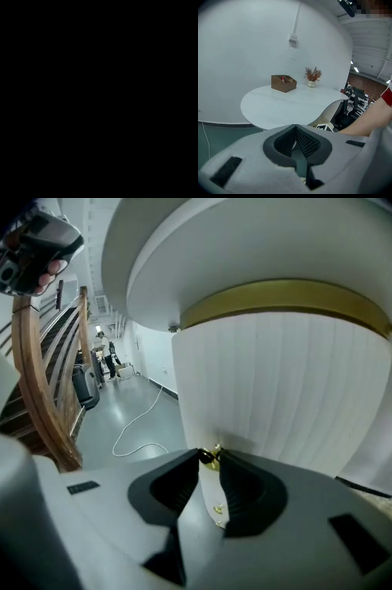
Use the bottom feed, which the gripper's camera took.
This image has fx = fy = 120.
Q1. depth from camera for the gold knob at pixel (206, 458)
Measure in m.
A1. 0.102 meters

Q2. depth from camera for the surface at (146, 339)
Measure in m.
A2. 2.289 meters

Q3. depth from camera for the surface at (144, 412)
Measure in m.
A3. 1.392 meters

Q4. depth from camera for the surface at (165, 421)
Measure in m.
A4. 1.175 meters

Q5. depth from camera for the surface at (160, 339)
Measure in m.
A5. 1.586 meters

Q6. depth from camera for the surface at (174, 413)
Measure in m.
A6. 1.299 meters

